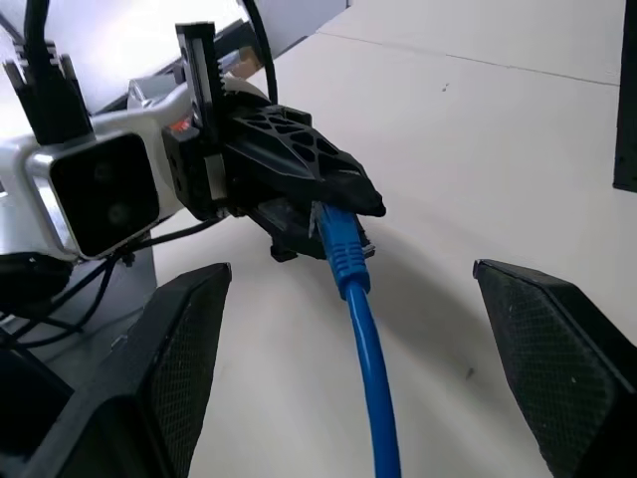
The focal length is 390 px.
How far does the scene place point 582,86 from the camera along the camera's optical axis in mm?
291

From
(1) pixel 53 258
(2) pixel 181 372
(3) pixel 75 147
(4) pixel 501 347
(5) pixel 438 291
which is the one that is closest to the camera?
(2) pixel 181 372

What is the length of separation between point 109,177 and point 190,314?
0.11 m

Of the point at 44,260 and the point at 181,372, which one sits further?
the point at 44,260

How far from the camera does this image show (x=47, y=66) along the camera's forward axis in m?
0.14

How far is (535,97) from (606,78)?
0.05 metres

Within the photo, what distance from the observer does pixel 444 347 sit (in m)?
0.20

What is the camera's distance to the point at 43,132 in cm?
14.7

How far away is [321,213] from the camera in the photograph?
133 mm

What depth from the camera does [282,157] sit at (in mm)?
140

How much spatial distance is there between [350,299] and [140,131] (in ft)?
0.40

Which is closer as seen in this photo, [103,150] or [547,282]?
[547,282]

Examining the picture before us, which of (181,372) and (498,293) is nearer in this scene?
(181,372)

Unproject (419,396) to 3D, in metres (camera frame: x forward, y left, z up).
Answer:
(0.190, -0.051, -0.077)

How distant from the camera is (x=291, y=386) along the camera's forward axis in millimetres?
226

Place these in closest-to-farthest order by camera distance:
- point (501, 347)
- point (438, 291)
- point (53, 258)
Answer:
point (501, 347)
point (53, 258)
point (438, 291)

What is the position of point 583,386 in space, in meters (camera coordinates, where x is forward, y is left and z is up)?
(0.062, -0.043, -0.023)

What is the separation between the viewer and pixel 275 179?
14.0 cm

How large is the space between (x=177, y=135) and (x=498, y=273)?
129 mm

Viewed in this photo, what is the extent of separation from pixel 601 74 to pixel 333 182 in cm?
28.4

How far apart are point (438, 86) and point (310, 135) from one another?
29.0cm

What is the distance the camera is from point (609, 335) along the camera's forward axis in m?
0.06

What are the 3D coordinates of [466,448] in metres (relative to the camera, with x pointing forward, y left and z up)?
(0.165, -0.064, -0.089)
